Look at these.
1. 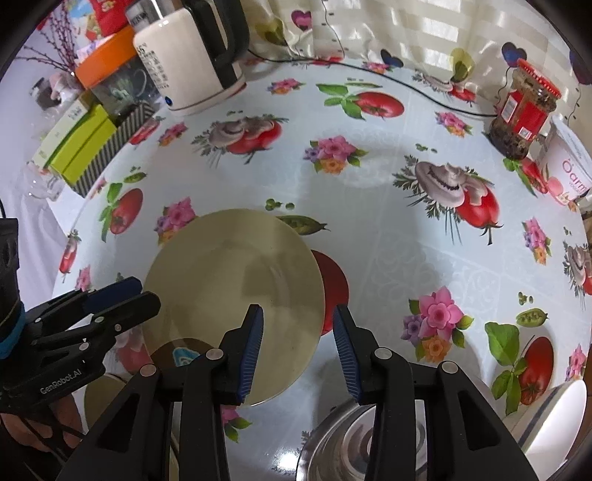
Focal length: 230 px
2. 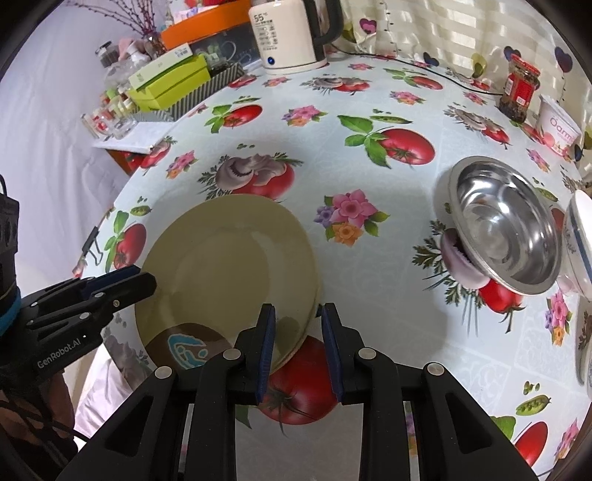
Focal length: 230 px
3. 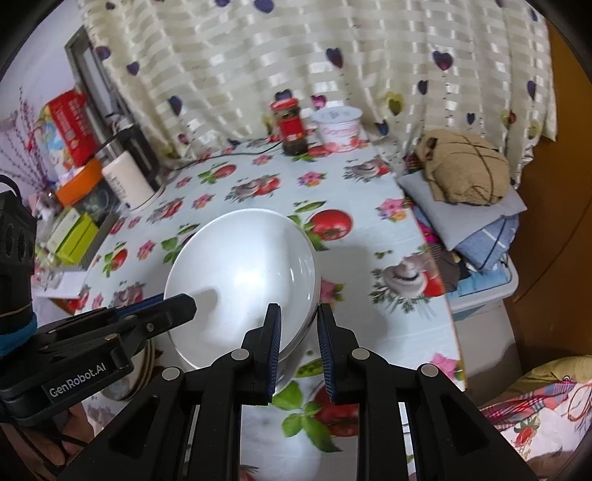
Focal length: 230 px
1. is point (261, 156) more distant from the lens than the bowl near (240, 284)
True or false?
True.
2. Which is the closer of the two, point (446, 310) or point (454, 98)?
Point (446, 310).
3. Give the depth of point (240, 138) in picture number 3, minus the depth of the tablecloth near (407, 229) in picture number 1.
0.443 m.
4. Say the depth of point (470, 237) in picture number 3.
0.476 m.
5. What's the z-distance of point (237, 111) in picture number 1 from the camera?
0.261 m.
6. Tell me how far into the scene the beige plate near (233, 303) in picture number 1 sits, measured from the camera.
0.159 m.
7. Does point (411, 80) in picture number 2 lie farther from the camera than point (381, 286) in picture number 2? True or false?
True.
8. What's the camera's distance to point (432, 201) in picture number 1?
0.171 m.
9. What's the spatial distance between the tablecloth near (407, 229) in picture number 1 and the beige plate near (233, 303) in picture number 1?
0.145 m.
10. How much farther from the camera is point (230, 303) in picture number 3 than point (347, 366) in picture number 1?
0.092 m.
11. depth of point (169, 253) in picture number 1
0.172 m.
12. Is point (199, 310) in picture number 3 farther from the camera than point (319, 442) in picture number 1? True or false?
True.
